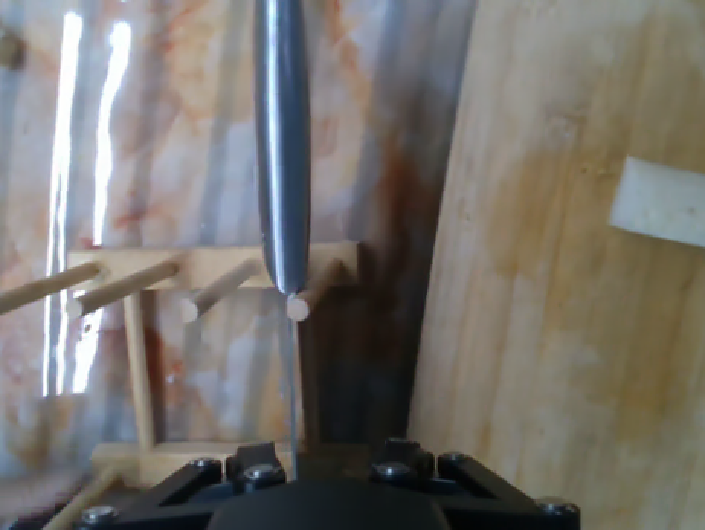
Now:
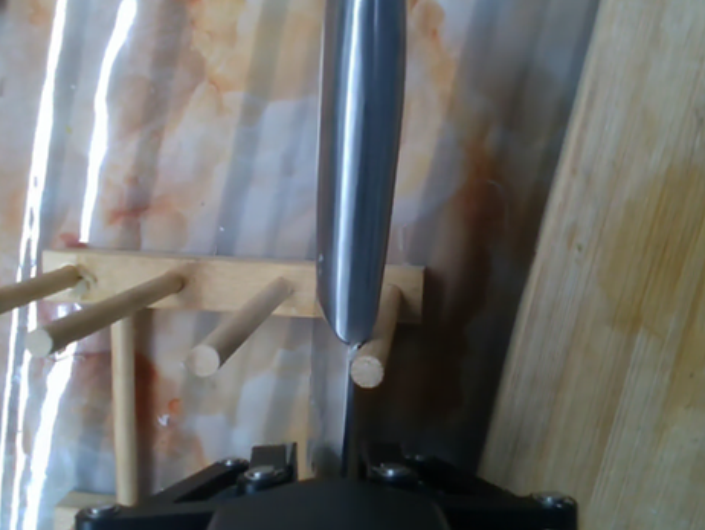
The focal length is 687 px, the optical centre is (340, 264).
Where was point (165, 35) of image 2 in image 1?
[149, 80]
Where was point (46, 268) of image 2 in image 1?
[70, 265]
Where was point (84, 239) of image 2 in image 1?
[98, 242]
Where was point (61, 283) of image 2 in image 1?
[83, 275]
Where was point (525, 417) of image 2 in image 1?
[442, 349]
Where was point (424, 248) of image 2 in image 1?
[359, 227]
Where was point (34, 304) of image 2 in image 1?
[64, 292]
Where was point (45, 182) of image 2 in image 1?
[65, 199]
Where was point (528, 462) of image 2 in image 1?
[447, 383]
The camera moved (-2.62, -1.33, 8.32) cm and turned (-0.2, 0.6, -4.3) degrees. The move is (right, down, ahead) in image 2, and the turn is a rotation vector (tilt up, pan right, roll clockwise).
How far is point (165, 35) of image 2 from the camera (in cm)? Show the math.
In image 1: (149, 80)
Lens distortion: small
With the camera's turn undone = (149, 80) rotated by (0.2, -0.6, 4.3) degrees = (156, 63)
Parallax in y = 63 - 35 = 28 px
Pixels from centre = 63 - 264 = -201 px
Depth = (focal length * move down - pixels from centre * move ahead) / parallax = (687 * (-1.33) - (-201) * 8.32) / 28 = (-913.71 - (-1672.32)) / 28 = 758.61 / 28 = 27.1 cm
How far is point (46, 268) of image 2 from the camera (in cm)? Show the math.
In image 1: (70, 265)
Lens distortion: small
With the camera's turn undone = (70, 265) rotated by (0.2, -0.6, 4.3) degrees = (62, 242)
Parallax in y = 242 - 268 = -26 px
Pixels from centre = 242 - 264 = -22 px
Depth = (focal length * move down - pixels from centre * move ahead) / parallax = (687 * (-1.33) - (-22) * 8.32) / (-26) = (-913.71 - (-183.04)) / (-26) = -730.67 / (-26) = 28.1 cm
